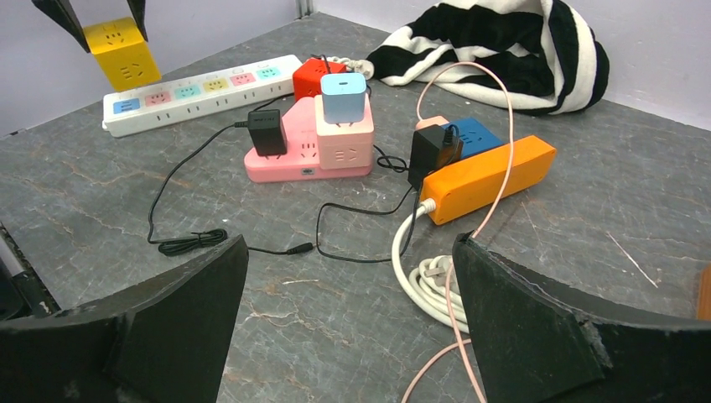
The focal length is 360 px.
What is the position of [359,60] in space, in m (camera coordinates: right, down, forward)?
(0.009, -0.238, 0.607)

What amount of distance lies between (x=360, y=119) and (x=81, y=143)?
15.89 inches

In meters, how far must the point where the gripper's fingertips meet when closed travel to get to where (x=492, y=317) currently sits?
0.062

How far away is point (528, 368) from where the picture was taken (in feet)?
0.282

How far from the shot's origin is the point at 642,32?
0.520 meters

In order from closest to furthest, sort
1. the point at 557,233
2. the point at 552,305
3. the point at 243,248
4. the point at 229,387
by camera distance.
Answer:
the point at 552,305
the point at 243,248
the point at 229,387
the point at 557,233

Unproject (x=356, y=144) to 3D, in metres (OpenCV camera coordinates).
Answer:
(0.003, -0.061, 0.383)

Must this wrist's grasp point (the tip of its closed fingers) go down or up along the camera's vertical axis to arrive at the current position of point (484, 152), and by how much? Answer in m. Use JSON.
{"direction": "up", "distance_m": 0.071}

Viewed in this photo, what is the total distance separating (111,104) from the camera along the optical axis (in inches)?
20.14

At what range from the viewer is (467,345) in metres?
0.300

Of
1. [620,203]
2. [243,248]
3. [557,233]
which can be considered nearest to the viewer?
[243,248]

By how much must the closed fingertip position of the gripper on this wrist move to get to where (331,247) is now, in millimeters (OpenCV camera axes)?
(-21, 29, 221)

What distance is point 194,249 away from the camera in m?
0.370

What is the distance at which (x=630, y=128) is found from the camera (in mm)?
514

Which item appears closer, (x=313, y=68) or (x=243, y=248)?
(x=243, y=248)

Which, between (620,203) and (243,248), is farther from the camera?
(620,203)

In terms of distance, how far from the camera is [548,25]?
470mm

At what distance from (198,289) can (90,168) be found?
1.540 ft

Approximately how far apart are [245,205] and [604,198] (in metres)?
0.415

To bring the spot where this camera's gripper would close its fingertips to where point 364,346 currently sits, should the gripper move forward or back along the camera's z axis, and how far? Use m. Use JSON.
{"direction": "forward", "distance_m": 0.151}

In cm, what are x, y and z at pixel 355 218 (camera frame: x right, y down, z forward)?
(0.2, 1.7, 39.8)

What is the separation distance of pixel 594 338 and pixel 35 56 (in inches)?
30.29

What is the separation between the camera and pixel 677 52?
0.508m

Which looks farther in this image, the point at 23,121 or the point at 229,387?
the point at 23,121

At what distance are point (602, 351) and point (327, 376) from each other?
25.7 cm

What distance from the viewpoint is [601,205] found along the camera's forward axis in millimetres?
410

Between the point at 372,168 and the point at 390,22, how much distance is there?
46.3 centimetres
